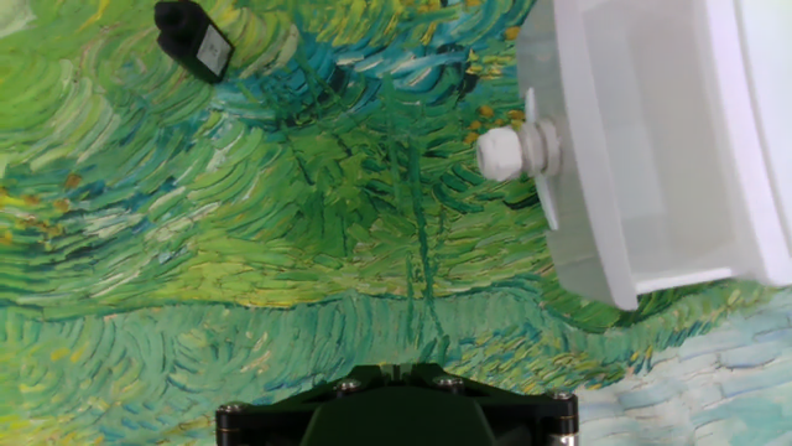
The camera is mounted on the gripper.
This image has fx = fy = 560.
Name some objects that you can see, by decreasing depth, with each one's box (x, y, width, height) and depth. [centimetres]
- black bottle: [155, 0, 79, 83]; 36.2 cm
- white plastic drawer: [517, 0, 275, 310]; 31.5 cm

